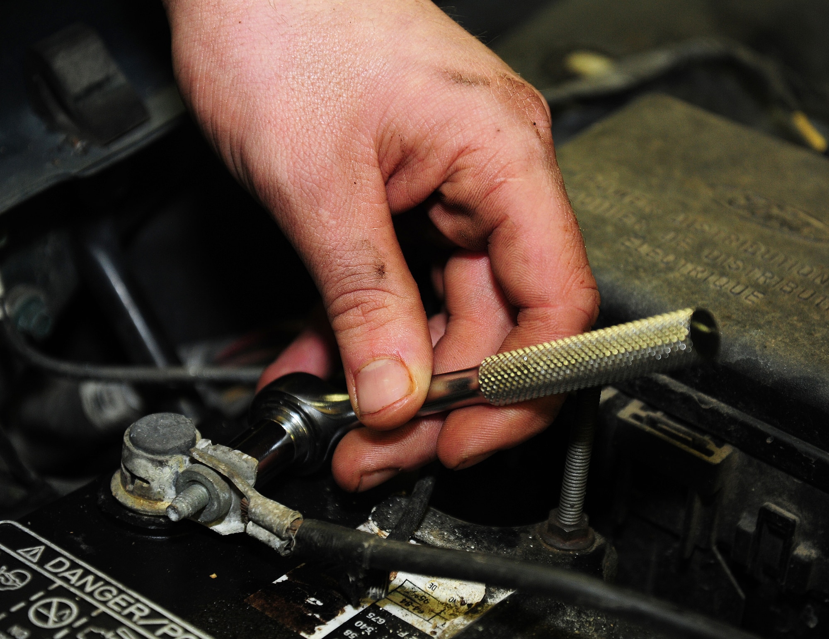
How far into the scene is the hex nut on rod near (574, 479), counting from the camera?
38.0cm

